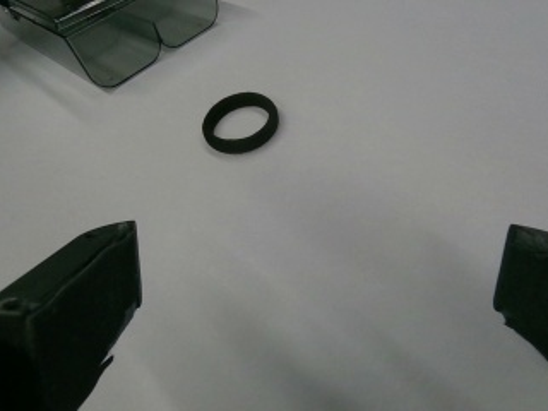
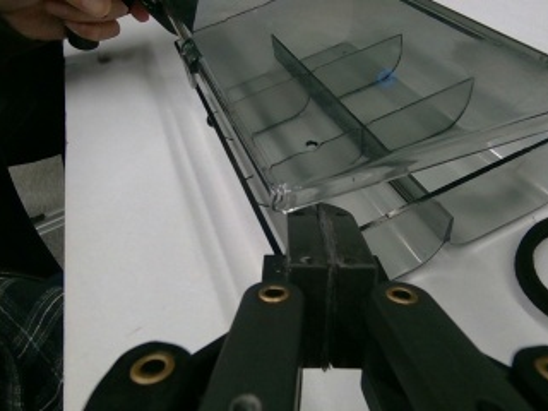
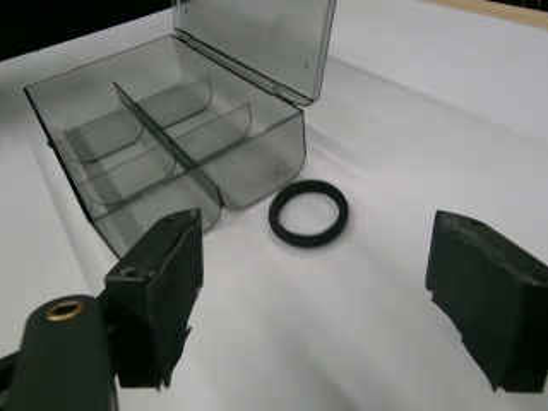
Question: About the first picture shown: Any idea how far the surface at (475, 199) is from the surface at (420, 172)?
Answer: 1.1 inches

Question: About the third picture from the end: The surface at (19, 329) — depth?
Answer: 2.2 inches

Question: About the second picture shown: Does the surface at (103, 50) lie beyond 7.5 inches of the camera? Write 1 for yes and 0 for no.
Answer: 1

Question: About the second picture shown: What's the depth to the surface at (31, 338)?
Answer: 10.8 inches

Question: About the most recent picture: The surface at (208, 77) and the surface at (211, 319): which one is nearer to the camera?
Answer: the surface at (211, 319)

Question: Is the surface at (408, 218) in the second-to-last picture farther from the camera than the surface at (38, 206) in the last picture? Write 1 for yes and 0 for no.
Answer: 0

